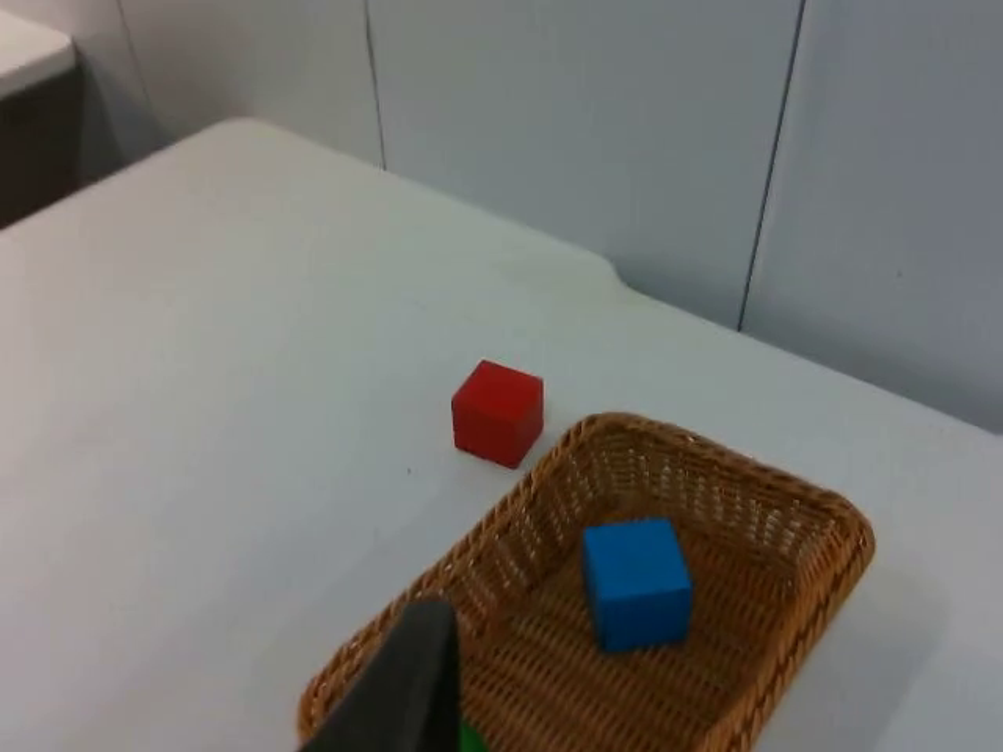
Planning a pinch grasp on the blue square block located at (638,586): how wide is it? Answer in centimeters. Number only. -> 5.4
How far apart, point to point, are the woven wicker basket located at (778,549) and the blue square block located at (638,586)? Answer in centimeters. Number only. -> 11.8
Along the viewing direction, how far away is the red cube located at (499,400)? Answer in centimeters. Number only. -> 64.7
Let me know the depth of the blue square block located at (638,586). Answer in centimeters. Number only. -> 50.7
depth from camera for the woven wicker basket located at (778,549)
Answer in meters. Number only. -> 0.577
